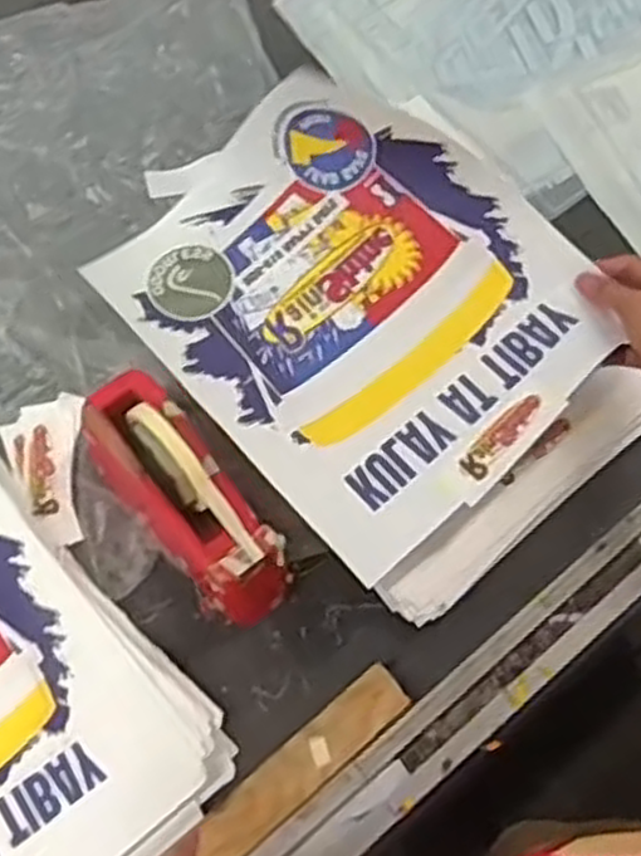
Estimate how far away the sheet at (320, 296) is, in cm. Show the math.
Endpoints: (161, 172), (472, 507)
Real span ≈ 36.3 cm
Span in pixels = √((472 - 161)² + (507 - 172)²) = 457 px
Focal length ≈ 920 px
Depth = focal length × real span / span in pixels = 920 × 36.3 / 457 = 73.1 cm
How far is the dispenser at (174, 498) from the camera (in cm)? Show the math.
Endpoints: (98, 390), (271, 612)
Real span ≈ 22.0 cm
Span in pixels = √((271 - 98)² + (612 - 390)²) = 281 px
Depth = focal length × real span / span in pixels = 920 × 22.0 / 281 = 72.0 cm
